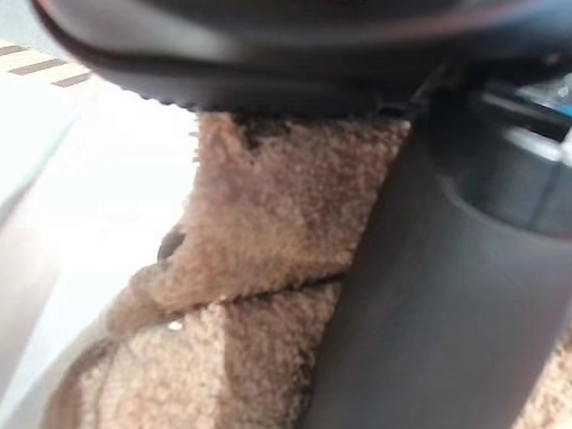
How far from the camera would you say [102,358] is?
0.082 metres

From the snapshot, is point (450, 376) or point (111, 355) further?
point (111, 355)

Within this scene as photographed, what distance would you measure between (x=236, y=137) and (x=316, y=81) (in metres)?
0.021

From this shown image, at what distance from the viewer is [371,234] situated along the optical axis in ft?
0.217

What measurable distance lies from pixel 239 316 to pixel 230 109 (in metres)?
0.044

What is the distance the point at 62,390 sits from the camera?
8.3 centimetres

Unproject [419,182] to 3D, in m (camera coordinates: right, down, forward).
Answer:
(0.024, -0.006, 0.059)

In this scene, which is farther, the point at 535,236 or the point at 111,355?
the point at 111,355

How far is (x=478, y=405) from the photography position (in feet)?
0.191

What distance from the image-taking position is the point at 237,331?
0.076 m

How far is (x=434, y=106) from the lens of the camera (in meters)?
0.060

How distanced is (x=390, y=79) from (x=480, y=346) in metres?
0.050

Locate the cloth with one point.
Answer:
(225,310)

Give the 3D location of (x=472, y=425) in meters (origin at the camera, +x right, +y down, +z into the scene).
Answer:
(0.035, 0.039, 0.059)

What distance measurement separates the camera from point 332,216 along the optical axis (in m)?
0.072

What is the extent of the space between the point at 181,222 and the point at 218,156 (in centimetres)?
1.8

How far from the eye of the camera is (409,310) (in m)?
0.059
